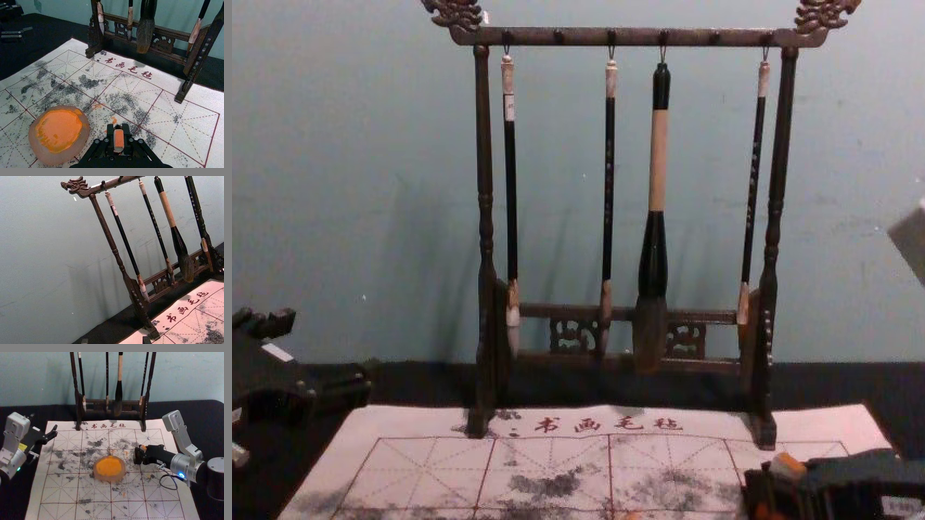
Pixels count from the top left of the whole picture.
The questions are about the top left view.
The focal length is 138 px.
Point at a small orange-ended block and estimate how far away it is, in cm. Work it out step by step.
Location: (119, 139)
Opposite edges: (118, 129), (119, 152)
Size in pixels = √((119 − 118)² + (152 − 129)²) = 23 px
Real size ≈ 2.3 cm
Distance from the camera = focal length × real size / size in pixels = 138 × 2.3 / 23 = 13.8 cm
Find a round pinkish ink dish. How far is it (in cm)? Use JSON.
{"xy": [79, 142], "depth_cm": 20.7}
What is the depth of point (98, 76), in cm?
32.6
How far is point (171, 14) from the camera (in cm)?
34.1
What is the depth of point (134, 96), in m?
0.274
